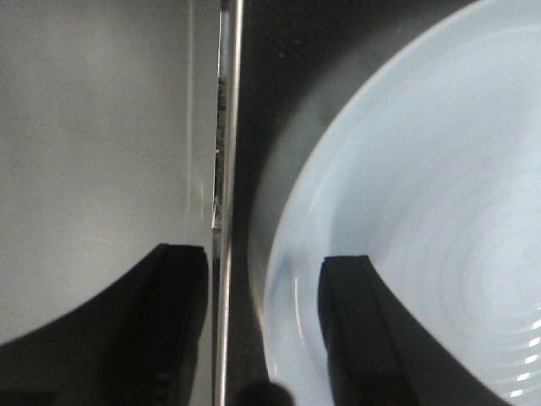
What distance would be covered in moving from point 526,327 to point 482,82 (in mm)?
90

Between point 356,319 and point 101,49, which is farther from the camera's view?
point 101,49

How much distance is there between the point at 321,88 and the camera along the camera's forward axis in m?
0.12

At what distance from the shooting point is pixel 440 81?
12.7 centimetres

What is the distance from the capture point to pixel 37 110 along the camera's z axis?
87.6 cm

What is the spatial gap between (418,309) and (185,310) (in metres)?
0.09

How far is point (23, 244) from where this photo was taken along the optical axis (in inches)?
35.39

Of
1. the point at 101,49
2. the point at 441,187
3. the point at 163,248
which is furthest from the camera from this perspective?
the point at 101,49

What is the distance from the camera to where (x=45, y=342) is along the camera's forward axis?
7.1 centimetres

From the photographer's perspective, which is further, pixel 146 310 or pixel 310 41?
pixel 310 41

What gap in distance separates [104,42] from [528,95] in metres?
0.85

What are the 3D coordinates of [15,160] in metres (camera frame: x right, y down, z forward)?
(-0.509, -0.050, 0.879)

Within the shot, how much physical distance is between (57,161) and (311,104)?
90.3 cm

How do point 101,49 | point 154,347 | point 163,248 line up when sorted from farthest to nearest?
point 101,49, point 163,248, point 154,347

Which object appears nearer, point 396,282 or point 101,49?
point 396,282

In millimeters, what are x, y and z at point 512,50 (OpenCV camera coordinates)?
(76, -40, 127)

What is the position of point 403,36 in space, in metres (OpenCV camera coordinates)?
(0.042, -0.043, 0.122)

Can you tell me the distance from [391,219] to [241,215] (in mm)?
49

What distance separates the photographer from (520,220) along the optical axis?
0.14 m

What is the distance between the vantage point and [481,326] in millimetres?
149

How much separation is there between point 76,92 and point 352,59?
2.788 ft

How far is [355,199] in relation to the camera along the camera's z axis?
13.2 cm

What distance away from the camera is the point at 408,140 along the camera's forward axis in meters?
0.13
